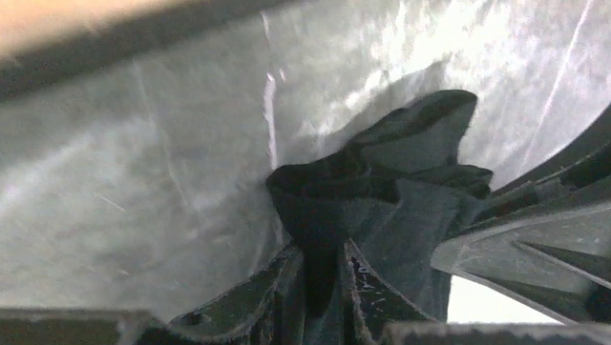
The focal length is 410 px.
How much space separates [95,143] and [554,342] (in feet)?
0.342

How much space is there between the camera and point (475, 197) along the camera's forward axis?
17.6 centimetres

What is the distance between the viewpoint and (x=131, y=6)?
10.0 centimetres

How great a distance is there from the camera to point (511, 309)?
0.282m

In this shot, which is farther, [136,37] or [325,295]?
[325,295]

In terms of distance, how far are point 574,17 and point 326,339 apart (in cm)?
20.4

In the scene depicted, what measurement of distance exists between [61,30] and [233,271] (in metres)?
0.083

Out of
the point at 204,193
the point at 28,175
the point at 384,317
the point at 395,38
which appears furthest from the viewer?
the point at 395,38

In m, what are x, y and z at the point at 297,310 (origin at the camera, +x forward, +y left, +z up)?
(0.132, 0.002, -0.045)

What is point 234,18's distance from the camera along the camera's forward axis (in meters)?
0.114

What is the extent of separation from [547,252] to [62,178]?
0.172 meters

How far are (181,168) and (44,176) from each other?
3.2 cm

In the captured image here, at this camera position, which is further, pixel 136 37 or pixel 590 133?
pixel 590 133

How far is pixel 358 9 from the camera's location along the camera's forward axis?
0.134m

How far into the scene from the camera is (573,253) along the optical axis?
0.531 feet

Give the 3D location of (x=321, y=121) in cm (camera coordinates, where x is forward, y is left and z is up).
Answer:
(14.0, -0.6, 1.7)

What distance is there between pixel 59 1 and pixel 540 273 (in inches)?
7.46

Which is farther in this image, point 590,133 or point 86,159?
point 590,133

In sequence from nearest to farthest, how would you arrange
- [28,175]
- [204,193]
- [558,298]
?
[28,175] → [204,193] → [558,298]

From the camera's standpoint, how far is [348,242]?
13.2cm

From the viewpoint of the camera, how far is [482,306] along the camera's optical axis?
254 millimetres

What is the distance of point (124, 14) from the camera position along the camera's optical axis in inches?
3.93

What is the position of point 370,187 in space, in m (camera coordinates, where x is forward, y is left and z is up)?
(0.148, -0.024, -0.005)
